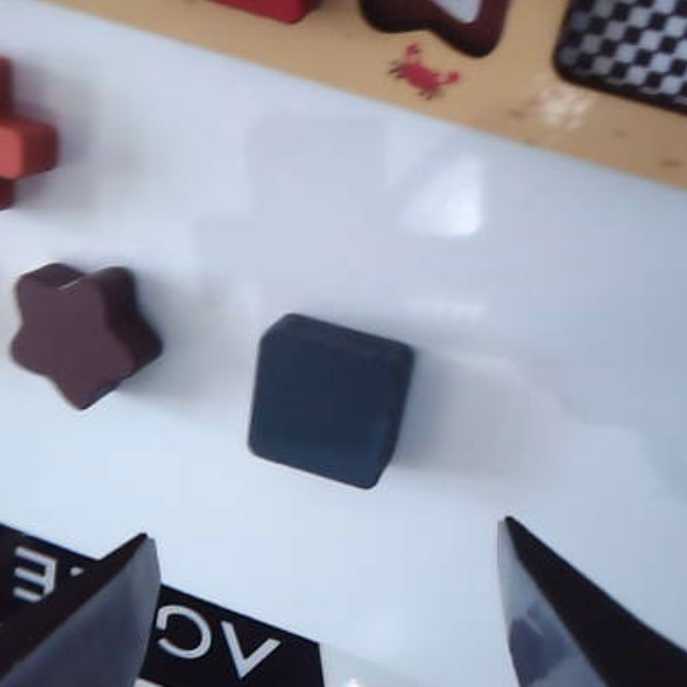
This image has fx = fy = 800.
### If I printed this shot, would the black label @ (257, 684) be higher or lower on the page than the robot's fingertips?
Lower.

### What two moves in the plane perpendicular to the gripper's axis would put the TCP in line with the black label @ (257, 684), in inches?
Left 1.3 inches, down 5.3 inches.

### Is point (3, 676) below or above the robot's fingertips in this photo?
Below.

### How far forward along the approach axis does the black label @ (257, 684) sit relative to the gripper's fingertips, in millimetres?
110 millimetres.

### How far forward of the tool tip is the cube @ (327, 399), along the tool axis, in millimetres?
43 millimetres.

